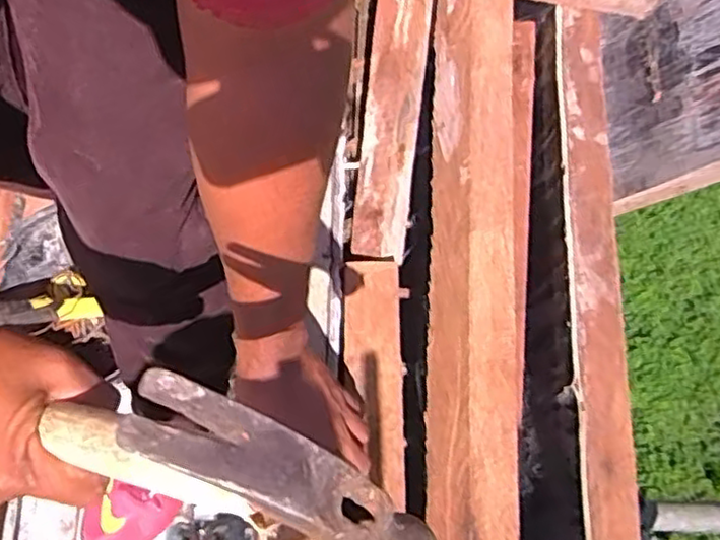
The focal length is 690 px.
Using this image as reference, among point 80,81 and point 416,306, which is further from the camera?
point 416,306

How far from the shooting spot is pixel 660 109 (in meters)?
1.063

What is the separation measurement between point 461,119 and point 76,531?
0.763 m

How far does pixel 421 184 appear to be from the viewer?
757 millimetres

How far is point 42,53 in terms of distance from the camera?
46.8 cm

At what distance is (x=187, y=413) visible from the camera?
20.3cm

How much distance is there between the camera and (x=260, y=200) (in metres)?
0.383

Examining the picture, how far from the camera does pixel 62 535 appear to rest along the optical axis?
92.8 cm

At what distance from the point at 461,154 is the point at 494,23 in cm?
14.5

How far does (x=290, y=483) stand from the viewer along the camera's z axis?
20.1 centimetres

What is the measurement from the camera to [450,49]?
68.5 centimetres

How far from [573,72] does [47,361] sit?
654 millimetres

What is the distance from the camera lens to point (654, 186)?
103.8 centimetres

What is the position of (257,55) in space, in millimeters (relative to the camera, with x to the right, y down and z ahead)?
(-48, -100, 323)

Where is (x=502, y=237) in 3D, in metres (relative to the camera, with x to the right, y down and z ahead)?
(0.123, -0.028, 0.614)

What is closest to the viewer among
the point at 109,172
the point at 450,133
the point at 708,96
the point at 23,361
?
the point at 23,361

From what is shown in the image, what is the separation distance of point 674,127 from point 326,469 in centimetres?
97.7

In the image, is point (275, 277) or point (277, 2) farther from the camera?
point (275, 277)

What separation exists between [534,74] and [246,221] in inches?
20.15

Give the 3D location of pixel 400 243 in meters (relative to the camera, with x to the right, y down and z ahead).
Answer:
(0.041, -0.028, 0.730)

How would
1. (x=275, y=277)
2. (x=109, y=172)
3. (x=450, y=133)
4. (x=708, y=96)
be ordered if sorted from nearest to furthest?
1. (x=275, y=277)
2. (x=109, y=172)
3. (x=450, y=133)
4. (x=708, y=96)

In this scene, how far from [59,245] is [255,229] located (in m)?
0.681

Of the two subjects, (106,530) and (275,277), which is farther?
(106,530)
